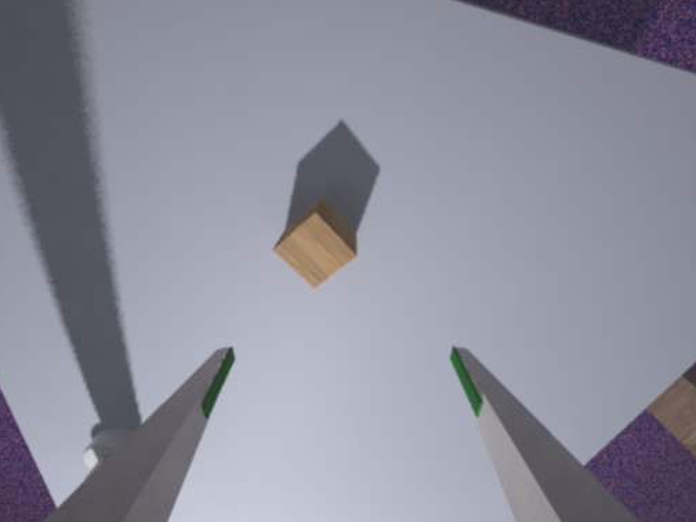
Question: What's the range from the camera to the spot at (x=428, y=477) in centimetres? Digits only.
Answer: 39.6

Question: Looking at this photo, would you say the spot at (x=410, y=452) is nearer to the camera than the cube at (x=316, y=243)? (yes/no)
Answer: no

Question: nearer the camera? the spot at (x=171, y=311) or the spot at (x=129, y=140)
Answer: spot at (x=129, y=140)

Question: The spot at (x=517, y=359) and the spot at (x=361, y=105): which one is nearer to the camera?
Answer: spot at (x=361, y=105)

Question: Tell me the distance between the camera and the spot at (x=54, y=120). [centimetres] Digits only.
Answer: 19.9

